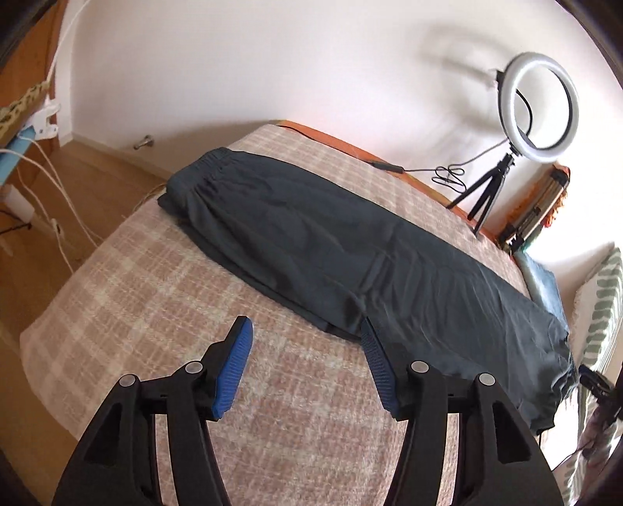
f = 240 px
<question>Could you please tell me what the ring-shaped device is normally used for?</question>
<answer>It is normally used to light up a subject for photos or videos.</answer>
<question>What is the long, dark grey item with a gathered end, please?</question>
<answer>A pair of trousers</answer>
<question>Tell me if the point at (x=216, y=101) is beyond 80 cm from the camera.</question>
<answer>no</answer>
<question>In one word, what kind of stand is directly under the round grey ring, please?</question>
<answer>Tripod</answer>
